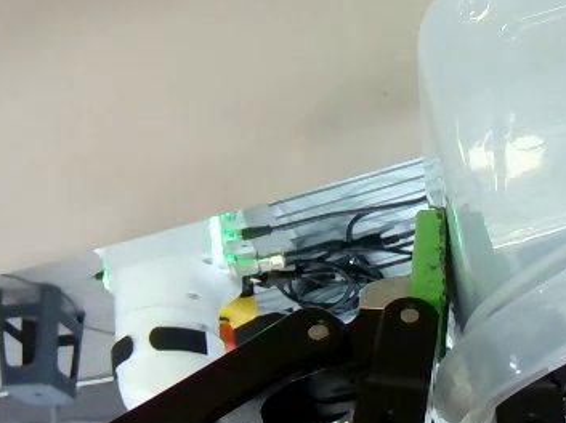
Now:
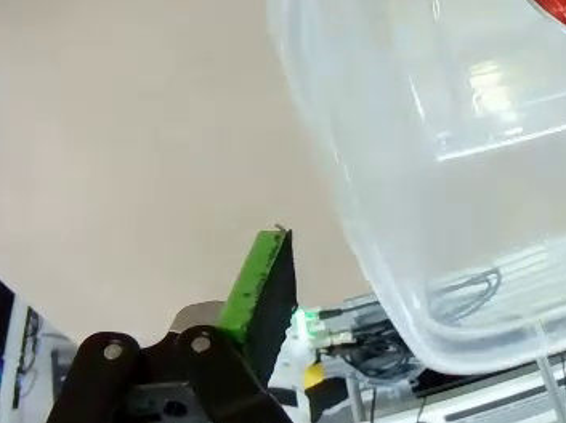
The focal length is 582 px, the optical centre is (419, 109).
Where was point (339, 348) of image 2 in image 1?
[273, 277]
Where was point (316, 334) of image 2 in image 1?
[240, 258]
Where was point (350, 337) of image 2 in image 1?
[283, 262]
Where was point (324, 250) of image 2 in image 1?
[218, 124]
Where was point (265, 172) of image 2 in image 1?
out of view
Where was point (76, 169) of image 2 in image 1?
out of view
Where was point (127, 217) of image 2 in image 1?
out of view
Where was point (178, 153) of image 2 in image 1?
out of view
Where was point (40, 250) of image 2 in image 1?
out of view
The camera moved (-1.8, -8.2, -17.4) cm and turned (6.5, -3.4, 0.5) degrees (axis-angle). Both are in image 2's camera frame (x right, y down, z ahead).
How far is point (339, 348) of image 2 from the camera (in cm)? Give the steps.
Match in image 1: (273, 277)
Lens distortion: too large to triangulate
Estimated depth ≈ 91.0 cm
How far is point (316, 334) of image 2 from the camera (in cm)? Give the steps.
Match in image 1: (240, 258)
Lens distortion: too large to triangulate
Estimated depth ≈ 77.4 cm
